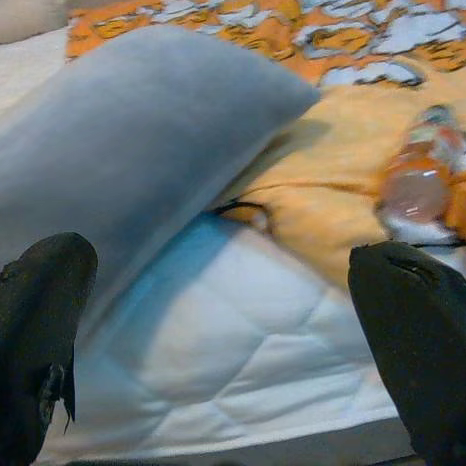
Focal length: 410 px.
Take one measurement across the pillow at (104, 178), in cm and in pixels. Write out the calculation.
True size ≈ 17.3 cm
Edge pixels: (32, 93), (161, 245)
Size in the image = √((161 − 32)² + (245 − 93)²) = 199 px
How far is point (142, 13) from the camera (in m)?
1.131
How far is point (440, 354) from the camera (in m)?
0.069
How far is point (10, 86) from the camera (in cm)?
87.0
